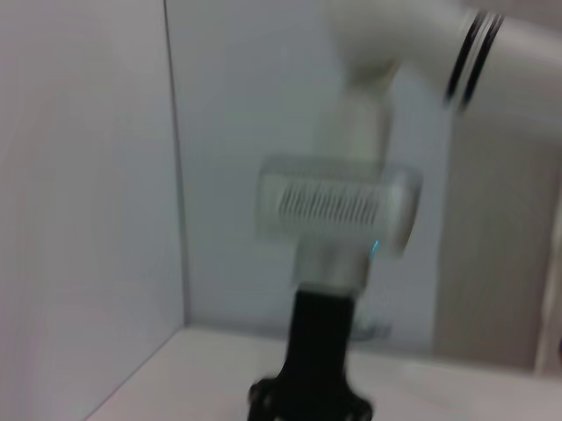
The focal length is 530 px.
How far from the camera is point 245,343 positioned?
30.45 inches

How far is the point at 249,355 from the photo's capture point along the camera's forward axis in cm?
74.5

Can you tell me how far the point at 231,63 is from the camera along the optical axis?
2.396ft

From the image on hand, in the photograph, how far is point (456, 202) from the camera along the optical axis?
28.53 inches

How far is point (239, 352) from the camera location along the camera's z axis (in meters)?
0.755

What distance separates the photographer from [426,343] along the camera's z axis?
0.782 m

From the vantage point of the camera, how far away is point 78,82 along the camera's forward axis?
0.573m

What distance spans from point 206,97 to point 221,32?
3.50 inches

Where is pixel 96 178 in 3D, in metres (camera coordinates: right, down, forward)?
(-0.202, -0.039, 0.606)

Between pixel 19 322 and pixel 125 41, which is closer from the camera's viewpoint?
pixel 19 322

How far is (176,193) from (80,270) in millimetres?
218

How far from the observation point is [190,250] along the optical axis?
2.690ft

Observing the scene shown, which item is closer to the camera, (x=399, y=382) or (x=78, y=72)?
(x=78, y=72)

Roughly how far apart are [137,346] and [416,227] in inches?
16.06

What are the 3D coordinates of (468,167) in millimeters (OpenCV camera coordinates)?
(254, -60, 709)

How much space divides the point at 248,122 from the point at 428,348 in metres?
0.418

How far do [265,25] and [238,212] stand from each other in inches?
10.40

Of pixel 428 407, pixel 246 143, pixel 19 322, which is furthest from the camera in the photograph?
pixel 246 143

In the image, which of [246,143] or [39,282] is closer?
[39,282]

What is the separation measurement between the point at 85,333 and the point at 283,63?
1.372 ft

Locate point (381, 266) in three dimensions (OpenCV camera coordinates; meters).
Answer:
(0.154, 0.078, 0.776)

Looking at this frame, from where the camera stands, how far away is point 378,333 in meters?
0.800

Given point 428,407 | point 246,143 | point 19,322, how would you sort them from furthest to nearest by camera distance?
point 246,143
point 428,407
point 19,322
